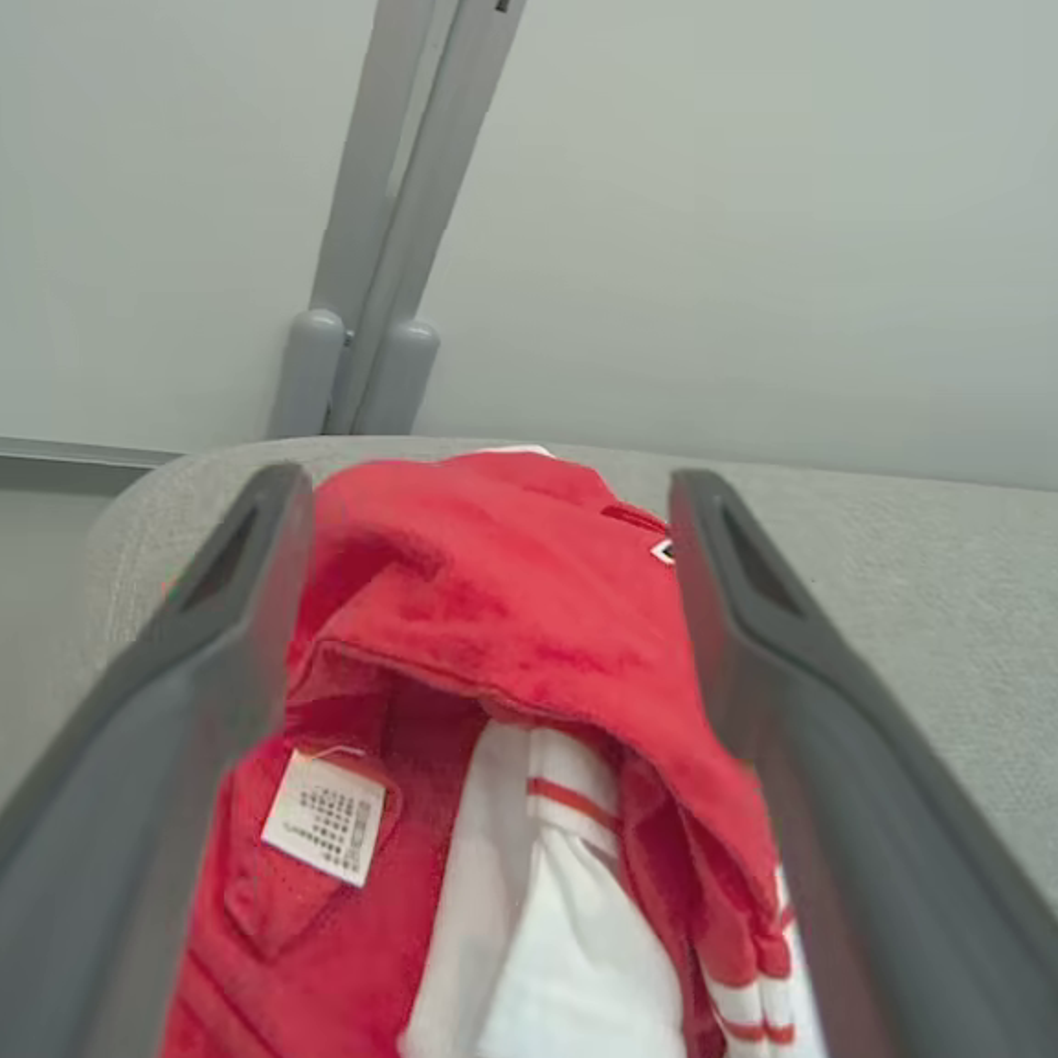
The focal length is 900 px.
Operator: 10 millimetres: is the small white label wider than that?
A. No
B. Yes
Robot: B
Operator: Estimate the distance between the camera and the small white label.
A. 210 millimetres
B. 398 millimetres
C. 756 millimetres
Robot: A
